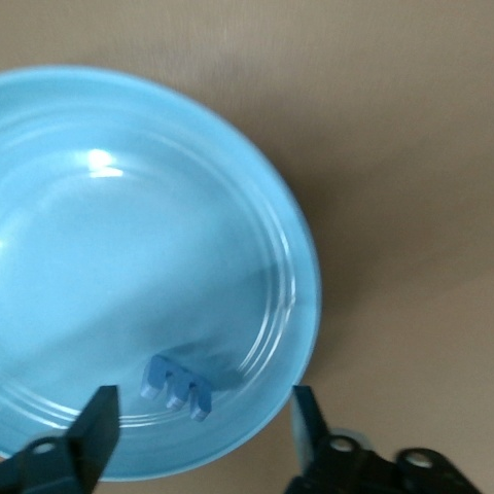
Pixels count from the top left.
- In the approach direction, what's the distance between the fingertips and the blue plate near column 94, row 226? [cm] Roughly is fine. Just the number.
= 2
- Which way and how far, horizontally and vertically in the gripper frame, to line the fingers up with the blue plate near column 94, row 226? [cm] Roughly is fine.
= 5 to the left / 7 up
